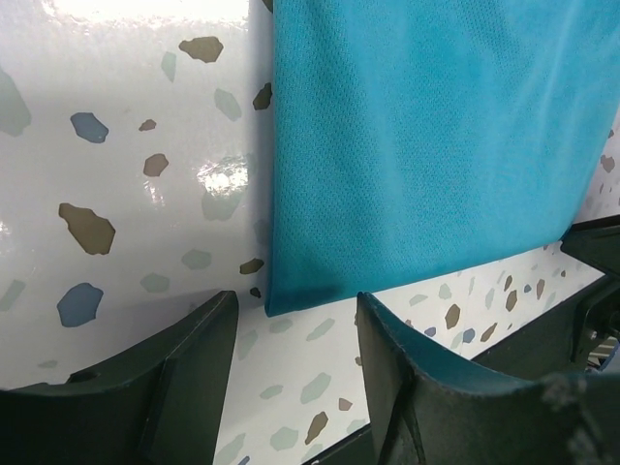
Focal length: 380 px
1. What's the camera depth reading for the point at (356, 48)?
Around 13.9 centimeters.
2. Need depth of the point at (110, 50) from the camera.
The depth is 10.5 centimeters.
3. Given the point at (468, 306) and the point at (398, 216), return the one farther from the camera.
I think the point at (468, 306).
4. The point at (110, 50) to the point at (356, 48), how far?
Close to 8.2 centimeters.
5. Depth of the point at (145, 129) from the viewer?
Roughly 11.6 centimeters.
